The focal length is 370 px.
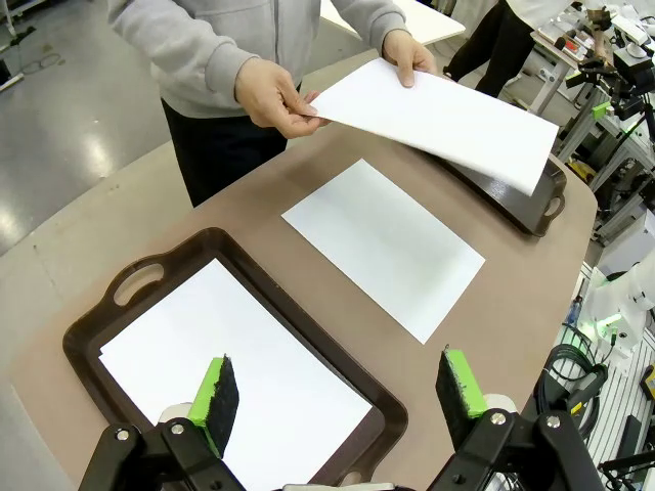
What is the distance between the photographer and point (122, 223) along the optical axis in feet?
4.670

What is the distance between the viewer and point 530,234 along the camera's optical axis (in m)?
0.663

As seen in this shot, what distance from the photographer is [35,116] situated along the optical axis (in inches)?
63.92

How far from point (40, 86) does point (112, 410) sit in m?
2.629

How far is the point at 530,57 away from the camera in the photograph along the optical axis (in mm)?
3319

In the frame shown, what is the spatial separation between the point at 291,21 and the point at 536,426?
653mm

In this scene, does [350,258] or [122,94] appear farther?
[122,94]

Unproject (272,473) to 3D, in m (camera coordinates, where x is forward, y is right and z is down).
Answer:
(0.391, -0.073, 0.255)

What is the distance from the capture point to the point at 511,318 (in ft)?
1.887

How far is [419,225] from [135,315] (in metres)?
0.475

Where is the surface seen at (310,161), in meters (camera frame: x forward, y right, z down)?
(0.654, -0.041, -0.183)

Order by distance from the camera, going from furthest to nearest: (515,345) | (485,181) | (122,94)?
(122,94) → (485,181) → (515,345)

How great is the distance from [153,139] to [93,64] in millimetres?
1068

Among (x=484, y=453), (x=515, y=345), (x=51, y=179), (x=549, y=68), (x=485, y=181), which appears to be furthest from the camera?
(x=549, y=68)

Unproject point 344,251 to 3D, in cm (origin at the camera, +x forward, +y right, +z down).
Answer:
(57.2, 1.7, -1.7)

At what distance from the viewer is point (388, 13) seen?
49.6cm

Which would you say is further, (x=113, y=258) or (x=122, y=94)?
(x=122, y=94)

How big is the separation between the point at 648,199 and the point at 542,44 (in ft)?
3.726

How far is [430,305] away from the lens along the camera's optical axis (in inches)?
21.86

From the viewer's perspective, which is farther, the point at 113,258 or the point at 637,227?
the point at 637,227

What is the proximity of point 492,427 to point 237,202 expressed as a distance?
0.547m

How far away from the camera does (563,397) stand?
0.651 metres

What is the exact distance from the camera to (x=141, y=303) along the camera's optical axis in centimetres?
45.8
